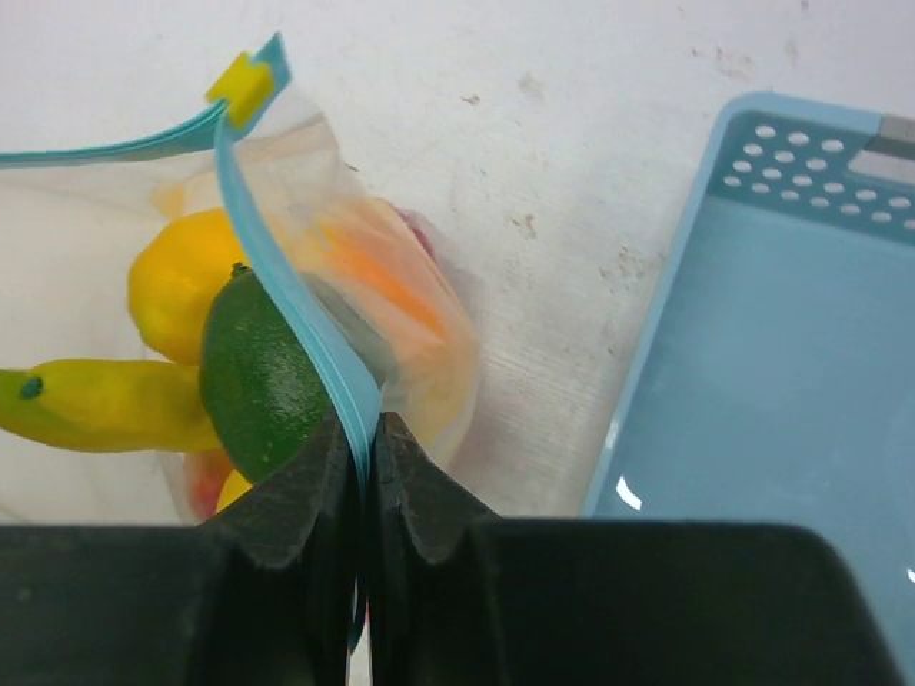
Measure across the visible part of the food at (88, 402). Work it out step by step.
Real size: about 2.9 cm
Endpoints: (88, 359), (88, 450)
Apparent size = 450 - 359 = 91 px
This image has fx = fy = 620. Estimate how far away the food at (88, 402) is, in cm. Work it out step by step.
Distance from the camera = focal length * real size / apparent size = 620 * 2.9 / 91 = 19.8 cm
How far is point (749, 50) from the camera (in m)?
0.38
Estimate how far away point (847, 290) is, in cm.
33.4
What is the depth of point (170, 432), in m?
0.21
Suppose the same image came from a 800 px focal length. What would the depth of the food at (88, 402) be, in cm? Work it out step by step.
Distance from the camera = focal length * real size / apparent size = 800 * 2.9 / 91 = 25.5 cm
